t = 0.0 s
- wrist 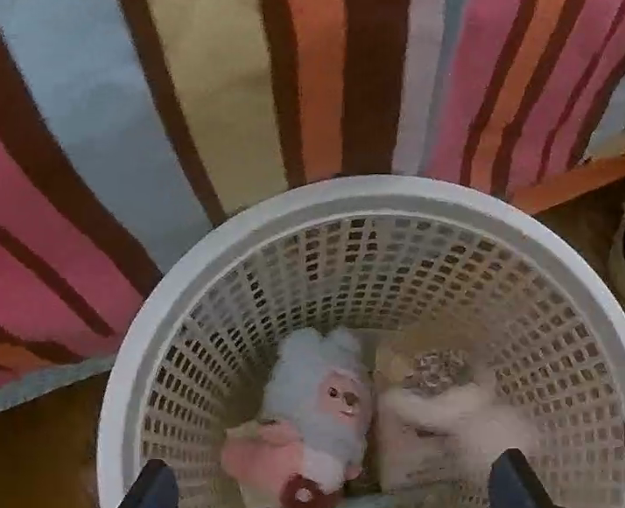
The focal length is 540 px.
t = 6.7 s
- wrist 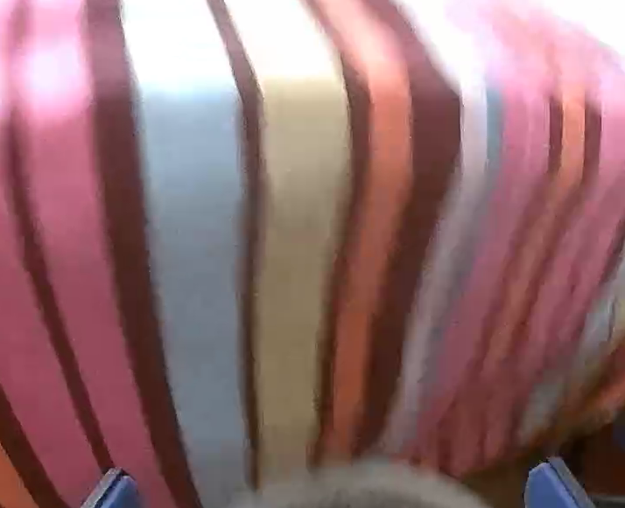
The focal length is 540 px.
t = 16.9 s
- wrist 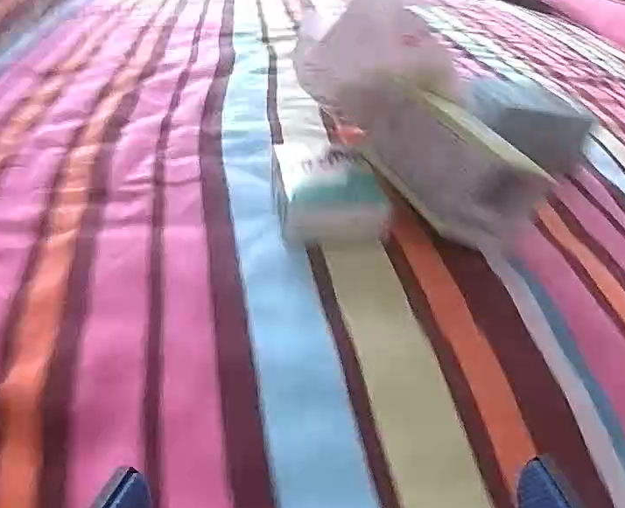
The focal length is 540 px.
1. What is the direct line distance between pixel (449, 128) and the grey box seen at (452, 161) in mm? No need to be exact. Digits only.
18
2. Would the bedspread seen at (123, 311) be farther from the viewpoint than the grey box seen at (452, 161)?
no
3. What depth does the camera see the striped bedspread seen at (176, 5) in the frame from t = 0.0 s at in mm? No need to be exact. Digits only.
128
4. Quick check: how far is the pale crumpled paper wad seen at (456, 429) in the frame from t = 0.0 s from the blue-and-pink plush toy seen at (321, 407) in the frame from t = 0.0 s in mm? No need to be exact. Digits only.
82
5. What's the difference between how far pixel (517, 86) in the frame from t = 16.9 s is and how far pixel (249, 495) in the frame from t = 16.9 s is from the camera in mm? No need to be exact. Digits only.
195
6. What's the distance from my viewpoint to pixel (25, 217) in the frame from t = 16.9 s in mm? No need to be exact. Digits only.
260
